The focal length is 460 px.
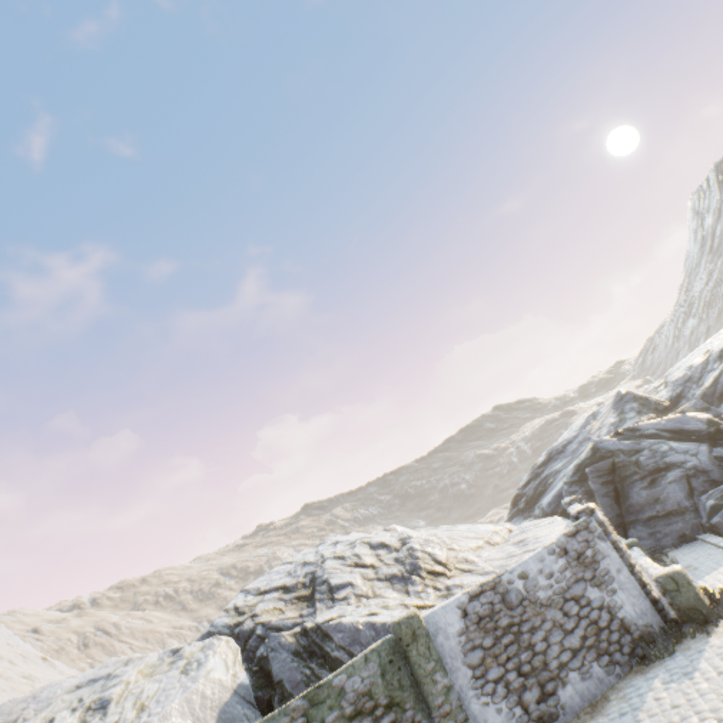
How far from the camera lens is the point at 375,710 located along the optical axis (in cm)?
991

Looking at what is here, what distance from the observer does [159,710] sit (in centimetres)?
1132

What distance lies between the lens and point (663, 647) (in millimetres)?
11280

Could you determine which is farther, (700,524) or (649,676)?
(700,524)

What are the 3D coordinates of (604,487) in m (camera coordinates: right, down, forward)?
(11.05, 5.66, 21.80)

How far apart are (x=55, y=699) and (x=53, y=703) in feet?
3.78

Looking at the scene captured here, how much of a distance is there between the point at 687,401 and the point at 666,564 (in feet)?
52.4

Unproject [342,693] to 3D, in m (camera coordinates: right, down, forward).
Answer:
(-0.41, 6.78, 9.94)

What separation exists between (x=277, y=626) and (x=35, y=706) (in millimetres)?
7260

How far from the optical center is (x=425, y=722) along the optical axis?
1000 cm

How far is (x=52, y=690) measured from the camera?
48.2ft

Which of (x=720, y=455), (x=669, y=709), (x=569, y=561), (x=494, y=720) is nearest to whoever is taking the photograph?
(x=669, y=709)

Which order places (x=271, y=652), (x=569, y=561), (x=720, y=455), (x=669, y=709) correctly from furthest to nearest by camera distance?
(x=720, y=455)
(x=271, y=652)
(x=569, y=561)
(x=669, y=709)

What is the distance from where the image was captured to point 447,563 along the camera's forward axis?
63.0 ft

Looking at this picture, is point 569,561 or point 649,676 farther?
point 569,561

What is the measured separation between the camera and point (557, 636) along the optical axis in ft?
37.1

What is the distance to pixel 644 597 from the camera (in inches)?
478

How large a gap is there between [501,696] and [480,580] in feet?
21.9

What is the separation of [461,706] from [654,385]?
106 feet

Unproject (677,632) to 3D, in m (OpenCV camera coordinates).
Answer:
(7.50, 6.39, 11.69)

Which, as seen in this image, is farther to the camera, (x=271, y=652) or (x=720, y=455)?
(x=720, y=455)

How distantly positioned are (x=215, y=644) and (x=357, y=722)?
616cm

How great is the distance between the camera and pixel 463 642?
35.6ft
